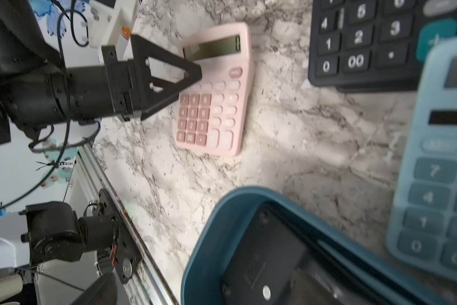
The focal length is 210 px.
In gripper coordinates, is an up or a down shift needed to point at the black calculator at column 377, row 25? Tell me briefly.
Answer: Shift up.
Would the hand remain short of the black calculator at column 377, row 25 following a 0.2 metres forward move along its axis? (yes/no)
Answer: No
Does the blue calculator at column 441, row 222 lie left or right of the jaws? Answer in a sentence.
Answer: The blue calculator at column 441, row 222 is positioned to the gripper's right.
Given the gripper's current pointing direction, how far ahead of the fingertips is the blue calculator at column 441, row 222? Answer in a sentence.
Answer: Depth-wise, along the approach, the blue calculator at column 441, row 222 lies in front of the fingers by 0.049 metres.
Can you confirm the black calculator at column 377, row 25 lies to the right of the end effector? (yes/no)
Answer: Yes
